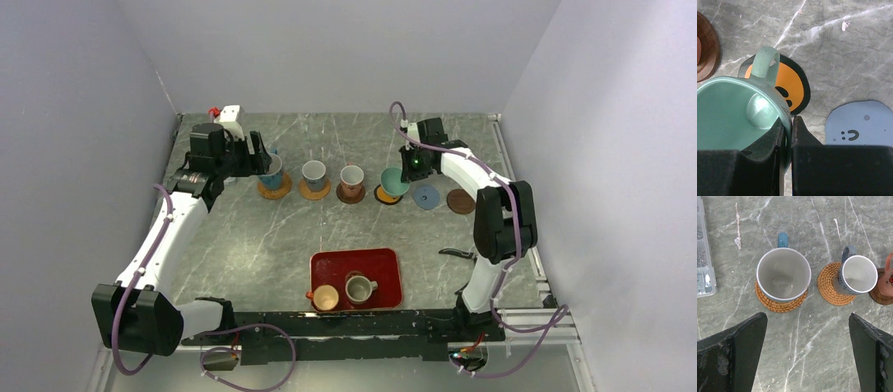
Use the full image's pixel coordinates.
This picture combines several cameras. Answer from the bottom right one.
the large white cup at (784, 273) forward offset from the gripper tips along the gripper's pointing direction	17.9 centimetres
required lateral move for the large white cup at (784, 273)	Left
